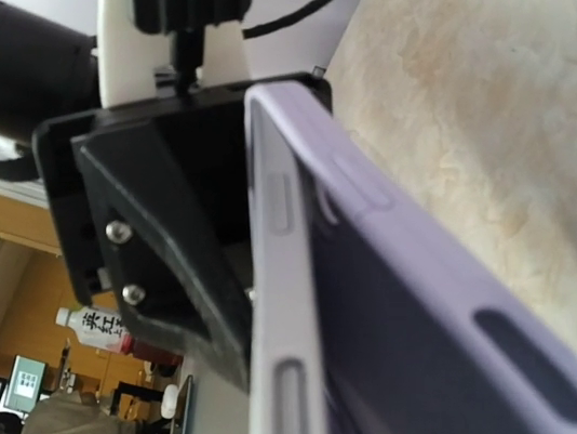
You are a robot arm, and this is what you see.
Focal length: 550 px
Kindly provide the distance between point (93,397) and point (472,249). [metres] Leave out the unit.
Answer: 3.032
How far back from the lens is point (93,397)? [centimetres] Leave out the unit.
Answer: 286.4
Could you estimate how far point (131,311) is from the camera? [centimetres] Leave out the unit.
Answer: 16.3
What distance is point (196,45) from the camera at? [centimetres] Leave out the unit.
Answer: 18.4
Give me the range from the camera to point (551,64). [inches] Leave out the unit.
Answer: 8.6
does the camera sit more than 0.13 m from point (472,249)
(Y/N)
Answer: Y
